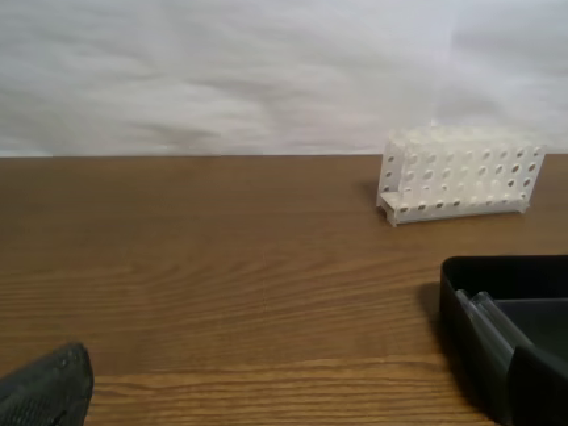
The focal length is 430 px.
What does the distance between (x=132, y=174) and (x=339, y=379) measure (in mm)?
397

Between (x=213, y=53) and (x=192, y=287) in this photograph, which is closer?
(x=192, y=287)

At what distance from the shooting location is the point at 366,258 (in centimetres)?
41.7

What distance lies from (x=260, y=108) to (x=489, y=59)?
330 mm

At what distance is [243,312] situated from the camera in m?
0.35

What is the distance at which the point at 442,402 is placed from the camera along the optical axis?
280 mm

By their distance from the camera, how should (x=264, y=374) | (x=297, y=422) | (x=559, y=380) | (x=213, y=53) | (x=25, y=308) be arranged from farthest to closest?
(x=213, y=53)
(x=25, y=308)
(x=264, y=374)
(x=297, y=422)
(x=559, y=380)

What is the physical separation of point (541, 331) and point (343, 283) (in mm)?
164

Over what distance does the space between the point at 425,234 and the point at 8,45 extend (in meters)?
0.56

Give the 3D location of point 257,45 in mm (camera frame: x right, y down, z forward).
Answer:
(-35, -220, 558)

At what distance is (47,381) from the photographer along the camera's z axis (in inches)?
3.29

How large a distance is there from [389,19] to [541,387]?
0.56 meters

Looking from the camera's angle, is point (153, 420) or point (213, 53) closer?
point (153, 420)

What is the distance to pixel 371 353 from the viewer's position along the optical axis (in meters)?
0.32

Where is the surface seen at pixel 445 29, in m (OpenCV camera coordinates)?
(0.217, -0.247, 0.563)

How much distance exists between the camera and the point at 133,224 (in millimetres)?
461

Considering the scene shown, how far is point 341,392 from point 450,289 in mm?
114

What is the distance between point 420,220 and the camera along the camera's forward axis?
18.70 inches

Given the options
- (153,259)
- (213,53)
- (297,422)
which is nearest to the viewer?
(297,422)

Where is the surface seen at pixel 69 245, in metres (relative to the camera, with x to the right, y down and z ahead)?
(-0.212, 0.032, 0.426)

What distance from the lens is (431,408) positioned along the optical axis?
10.90 inches

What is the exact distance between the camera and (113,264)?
0.40 metres

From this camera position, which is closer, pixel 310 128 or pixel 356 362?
pixel 356 362
